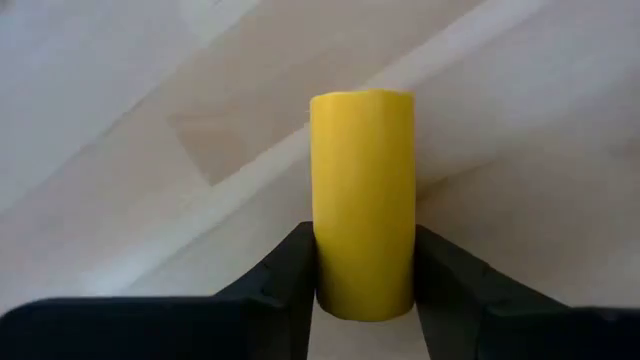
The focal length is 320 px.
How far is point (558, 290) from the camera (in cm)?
11.1
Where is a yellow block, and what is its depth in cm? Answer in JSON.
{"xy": [363, 161], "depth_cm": 8.4}
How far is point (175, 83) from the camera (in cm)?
13.0
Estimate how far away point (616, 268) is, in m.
0.11
